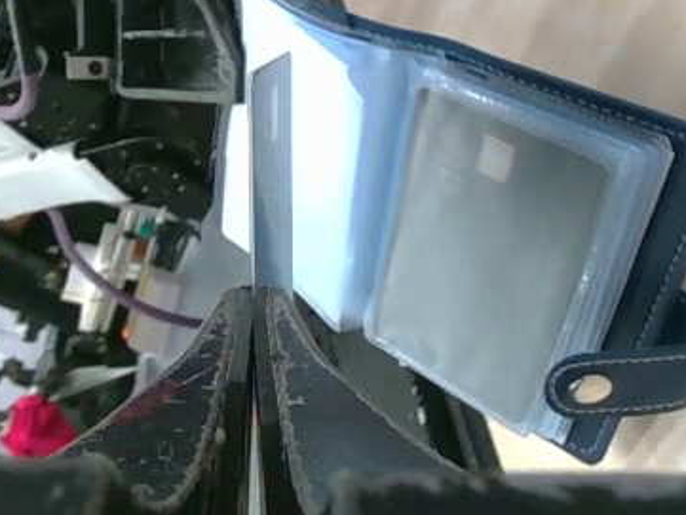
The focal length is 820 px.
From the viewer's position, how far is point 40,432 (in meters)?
2.805

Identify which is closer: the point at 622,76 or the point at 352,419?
the point at 352,419

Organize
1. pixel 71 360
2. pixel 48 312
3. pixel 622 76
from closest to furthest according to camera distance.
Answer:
pixel 622 76
pixel 48 312
pixel 71 360

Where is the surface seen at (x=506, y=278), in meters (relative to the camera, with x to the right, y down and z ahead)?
(0.041, 0.005, 0.212)

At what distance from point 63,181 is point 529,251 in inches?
15.02

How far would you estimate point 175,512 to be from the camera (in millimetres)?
43

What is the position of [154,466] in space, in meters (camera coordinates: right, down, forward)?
(-0.017, 0.018, 0.073)

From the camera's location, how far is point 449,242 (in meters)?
0.224

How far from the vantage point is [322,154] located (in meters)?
0.239

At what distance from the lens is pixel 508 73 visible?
19.7cm

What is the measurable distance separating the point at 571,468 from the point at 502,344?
0.070 meters

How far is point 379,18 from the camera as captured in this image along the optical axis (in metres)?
0.529

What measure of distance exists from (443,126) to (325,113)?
38 millimetres

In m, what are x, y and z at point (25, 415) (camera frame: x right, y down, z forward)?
(-1.086, 0.536, 2.771)

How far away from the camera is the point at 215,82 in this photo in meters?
0.275

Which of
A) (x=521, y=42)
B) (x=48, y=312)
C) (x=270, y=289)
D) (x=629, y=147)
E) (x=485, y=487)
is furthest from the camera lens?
(x=48, y=312)

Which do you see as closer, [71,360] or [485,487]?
[485,487]

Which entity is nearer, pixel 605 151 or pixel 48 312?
pixel 605 151

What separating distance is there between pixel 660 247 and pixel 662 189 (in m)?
0.014

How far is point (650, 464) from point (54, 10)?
1.036ft

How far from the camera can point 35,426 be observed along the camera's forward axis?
2785 millimetres

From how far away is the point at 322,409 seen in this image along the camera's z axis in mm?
91

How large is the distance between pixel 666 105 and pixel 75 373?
293.1 centimetres
